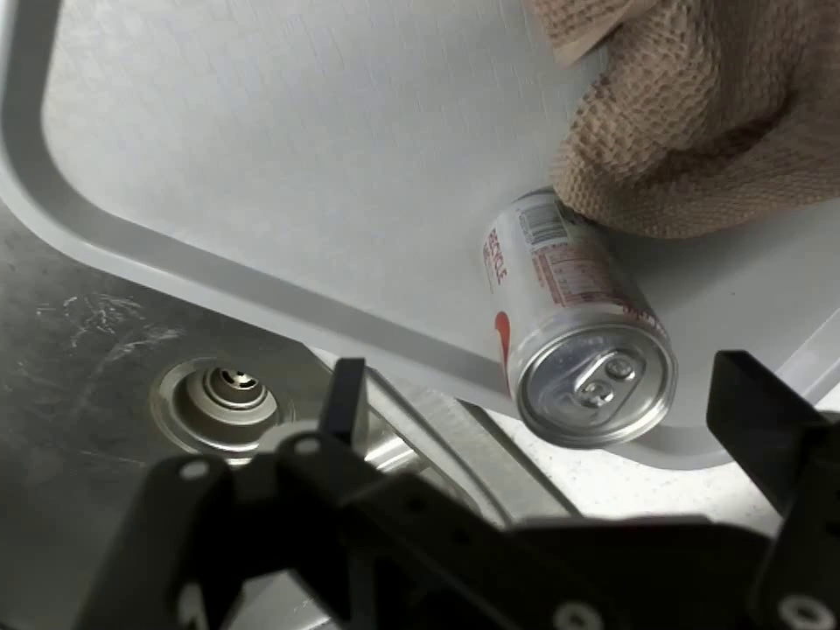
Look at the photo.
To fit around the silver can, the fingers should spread 51mm.
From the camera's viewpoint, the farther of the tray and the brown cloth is the tray.
